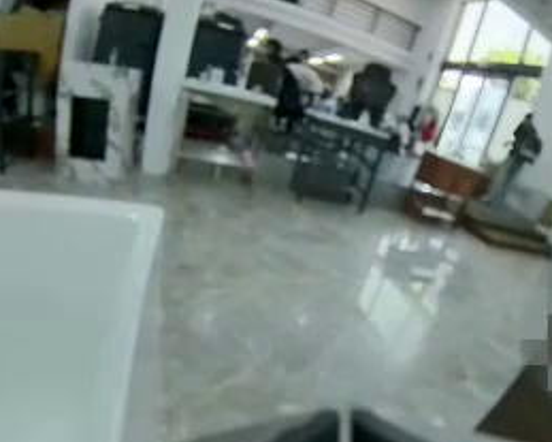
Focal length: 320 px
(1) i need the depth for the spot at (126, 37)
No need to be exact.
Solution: approx. 246 cm
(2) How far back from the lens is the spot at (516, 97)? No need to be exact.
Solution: approx. 472 cm
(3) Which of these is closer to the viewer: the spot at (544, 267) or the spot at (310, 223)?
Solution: the spot at (310, 223)
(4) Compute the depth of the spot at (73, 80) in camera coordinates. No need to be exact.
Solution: approx. 190 cm
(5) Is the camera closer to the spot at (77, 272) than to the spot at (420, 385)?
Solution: yes
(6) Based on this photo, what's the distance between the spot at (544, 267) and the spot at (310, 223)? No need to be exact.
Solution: approx. 278 cm
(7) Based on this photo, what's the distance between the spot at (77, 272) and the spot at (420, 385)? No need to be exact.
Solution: approx. 113 cm
